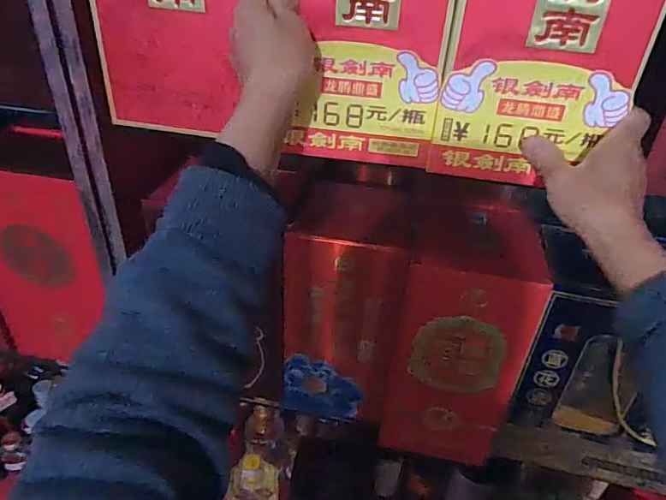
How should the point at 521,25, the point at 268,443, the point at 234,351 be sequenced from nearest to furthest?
the point at 234,351 → the point at 521,25 → the point at 268,443

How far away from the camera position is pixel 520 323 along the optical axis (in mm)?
477

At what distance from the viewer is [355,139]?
16.62 inches

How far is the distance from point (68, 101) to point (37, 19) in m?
0.070

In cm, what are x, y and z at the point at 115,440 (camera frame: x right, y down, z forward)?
(-11.0, 9.6, 25.1)

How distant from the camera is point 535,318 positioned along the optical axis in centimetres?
47.0

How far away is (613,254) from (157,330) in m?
0.293

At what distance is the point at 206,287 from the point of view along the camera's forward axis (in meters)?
0.295

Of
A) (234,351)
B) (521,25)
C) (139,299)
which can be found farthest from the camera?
(521,25)

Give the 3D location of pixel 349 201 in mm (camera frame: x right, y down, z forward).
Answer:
(18, -53, 547)

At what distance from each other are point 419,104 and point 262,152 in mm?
149

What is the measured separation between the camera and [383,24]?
37.2 cm

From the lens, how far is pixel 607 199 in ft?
1.127

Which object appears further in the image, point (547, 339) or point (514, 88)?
point (547, 339)

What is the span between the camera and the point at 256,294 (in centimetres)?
32.2

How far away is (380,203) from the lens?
21.68 inches

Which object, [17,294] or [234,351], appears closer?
[234,351]

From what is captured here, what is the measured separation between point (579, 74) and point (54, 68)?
43.9 centimetres

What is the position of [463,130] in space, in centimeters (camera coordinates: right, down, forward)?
(10.5, -9.6, 39.8)

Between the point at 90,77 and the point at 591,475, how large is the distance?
0.711 metres

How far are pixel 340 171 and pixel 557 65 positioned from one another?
48.6 centimetres

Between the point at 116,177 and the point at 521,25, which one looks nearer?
the point at 521,25

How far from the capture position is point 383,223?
1.726 ft
